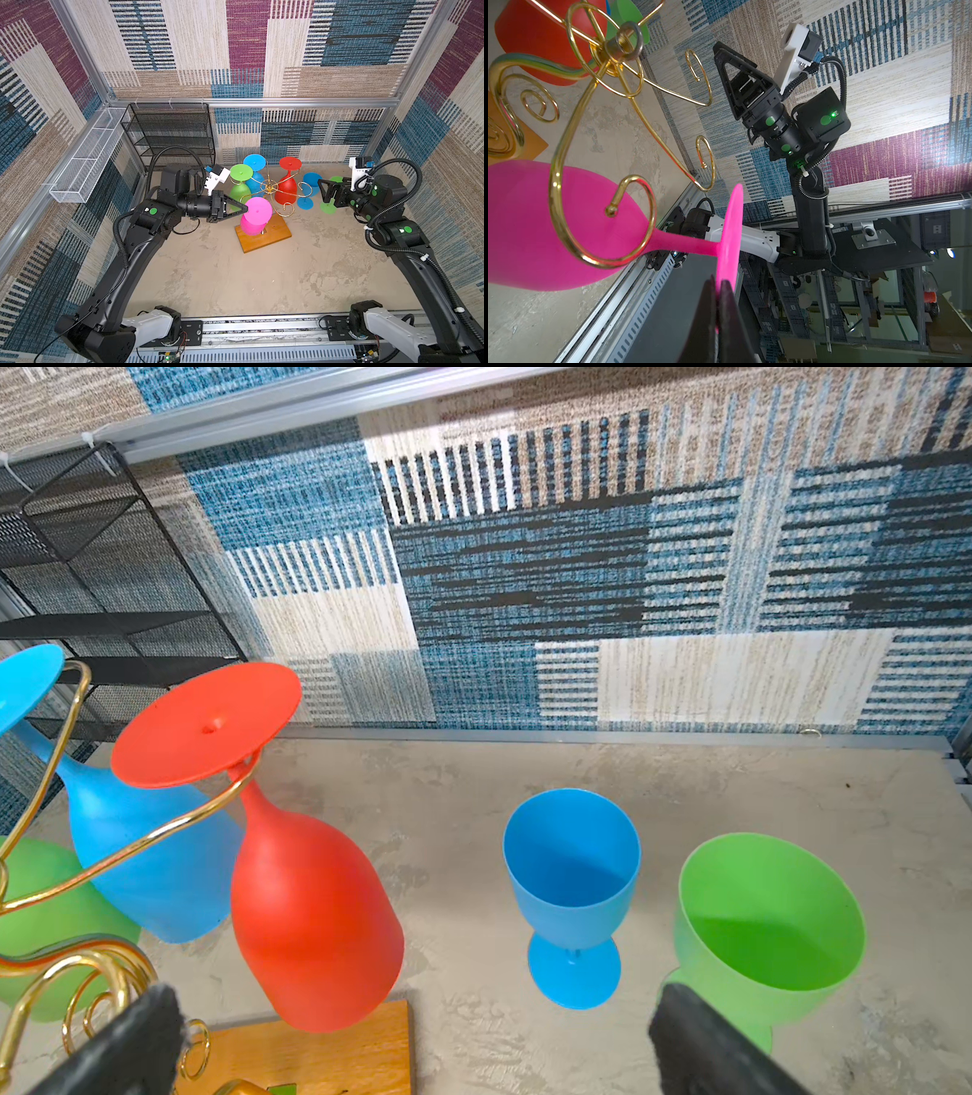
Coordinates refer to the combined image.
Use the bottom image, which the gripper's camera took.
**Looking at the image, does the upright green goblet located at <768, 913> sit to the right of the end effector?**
yep

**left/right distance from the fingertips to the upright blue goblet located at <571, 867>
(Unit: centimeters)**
right by 11.8 centimetres

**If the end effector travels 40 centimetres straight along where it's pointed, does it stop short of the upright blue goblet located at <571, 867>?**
nope

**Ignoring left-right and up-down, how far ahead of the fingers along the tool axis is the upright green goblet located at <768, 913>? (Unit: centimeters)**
approximately 16.3 centimetres

